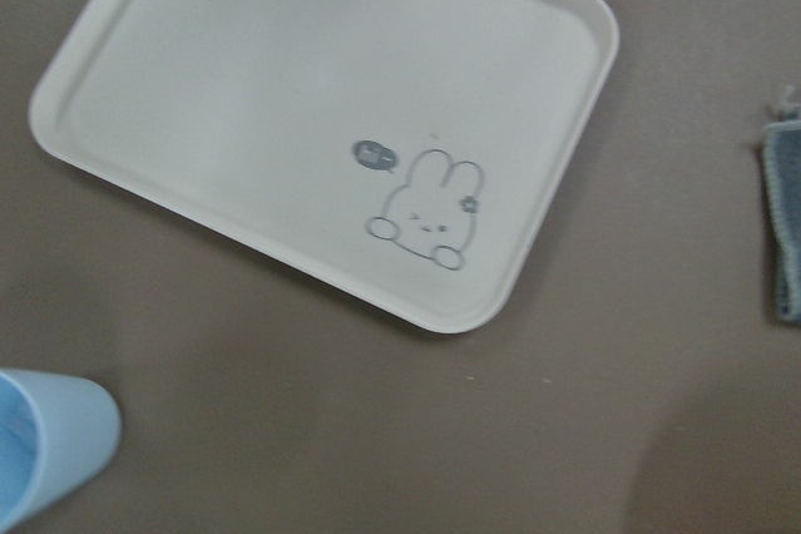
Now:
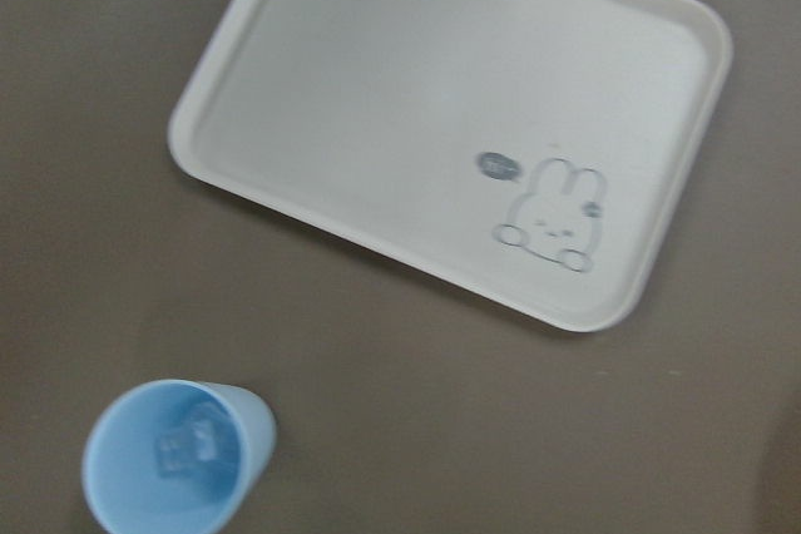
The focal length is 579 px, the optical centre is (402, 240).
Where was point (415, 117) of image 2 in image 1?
[291, 102]
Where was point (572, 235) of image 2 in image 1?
[446, 230]
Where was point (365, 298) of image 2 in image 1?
[226, 291]
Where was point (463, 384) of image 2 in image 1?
[323, 383]
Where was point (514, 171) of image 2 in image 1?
[391, 161]
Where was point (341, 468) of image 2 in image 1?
[189, 469]
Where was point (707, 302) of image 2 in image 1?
[583, 305]
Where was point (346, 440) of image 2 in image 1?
[197, 440]
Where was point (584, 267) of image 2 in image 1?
[457, 265]
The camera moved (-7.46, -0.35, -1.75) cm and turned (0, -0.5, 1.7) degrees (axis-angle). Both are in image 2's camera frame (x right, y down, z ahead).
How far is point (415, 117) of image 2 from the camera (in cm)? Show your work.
Match in image 1: (291, 102)
Lens distortion: small
Without the rotation = (291, 102) rotated by (0, 0.5, -1.7) degrees = (292, 106)
Shift in x = 292 - 415 = -123 px
Pixels from centre = 292 - 402 = -110 px
Depth = (focal length · move right - pixels from centre · move ahead) / shift = (579 · (-7.46) - (-110) · (-1.75)) / (-123) = (-4319.34 - 192.5) / (-123) = -4511.84 / (-123) = 36.7 cm
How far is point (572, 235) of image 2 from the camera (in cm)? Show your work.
Match in image 1: (446, 230)
Lens distortion: small
Without the rotation = (446, 230) rotated by (0, 0.5, -1.7) degrees = (451, 229)
Shift in x = 451 - 572 = -121 px
Pixels from centre = 451 - 402 = 49 px
Depth = (focal length · move right - pixels from centre · move ahead) / shift = (579 · (-7.46) - 49 · (-1.75)) / (-121) = (-4319.34 - (-85.75)) / (-121) = -4233.59 / (-121) = 35.0 cm
